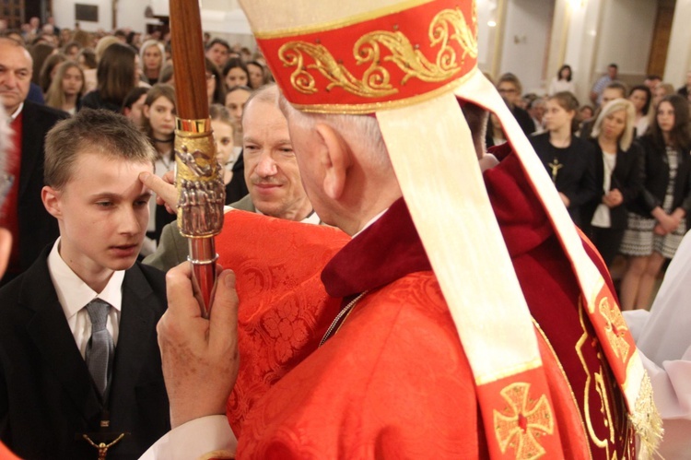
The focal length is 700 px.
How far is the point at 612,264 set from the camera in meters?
6.10

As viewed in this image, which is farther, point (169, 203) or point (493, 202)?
point (169, 203)

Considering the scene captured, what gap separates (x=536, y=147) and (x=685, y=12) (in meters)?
7.56

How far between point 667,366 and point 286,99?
1477mm

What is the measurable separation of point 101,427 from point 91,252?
46 centimetres

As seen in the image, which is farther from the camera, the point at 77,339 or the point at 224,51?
the point at 224,51

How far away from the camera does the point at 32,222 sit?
3.42 meters

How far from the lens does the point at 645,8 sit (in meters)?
13.3

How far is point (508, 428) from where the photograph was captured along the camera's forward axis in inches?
43.2

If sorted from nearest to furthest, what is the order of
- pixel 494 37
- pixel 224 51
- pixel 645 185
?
pixel 645 185 < pixel 224 51 < pixel 494 37

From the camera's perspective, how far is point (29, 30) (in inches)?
719

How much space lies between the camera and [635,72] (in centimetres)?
1382

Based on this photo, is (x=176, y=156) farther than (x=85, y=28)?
No

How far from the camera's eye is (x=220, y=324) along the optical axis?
1.34 metres

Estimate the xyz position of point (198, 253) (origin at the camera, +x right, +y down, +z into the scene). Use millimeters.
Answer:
(-276, 43, 1310)

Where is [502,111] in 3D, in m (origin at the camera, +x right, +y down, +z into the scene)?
(0.27, -0.20, 1.19)

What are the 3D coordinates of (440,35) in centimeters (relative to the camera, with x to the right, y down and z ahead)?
(16, -32, 116)

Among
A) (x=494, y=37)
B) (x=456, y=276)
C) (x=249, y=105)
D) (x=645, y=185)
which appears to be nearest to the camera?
(x=456, y=276)

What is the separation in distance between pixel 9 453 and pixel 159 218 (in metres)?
2.71

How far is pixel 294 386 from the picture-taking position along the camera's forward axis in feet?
3.74

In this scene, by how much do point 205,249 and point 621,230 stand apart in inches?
196

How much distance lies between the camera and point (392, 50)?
3.76ft

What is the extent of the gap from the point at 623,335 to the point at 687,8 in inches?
458
